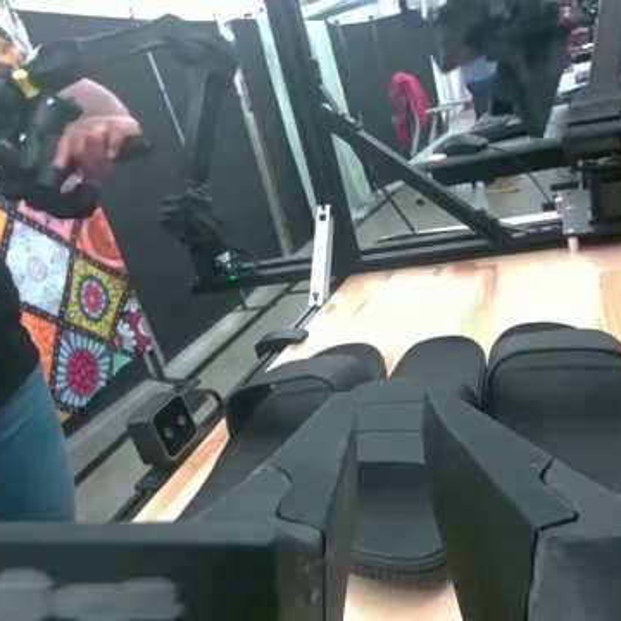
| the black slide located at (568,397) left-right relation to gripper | Right |
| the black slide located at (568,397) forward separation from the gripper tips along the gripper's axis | 8.6 inches |
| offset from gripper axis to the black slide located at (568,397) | Right by 5.3 inches and down by 4.7 inches |
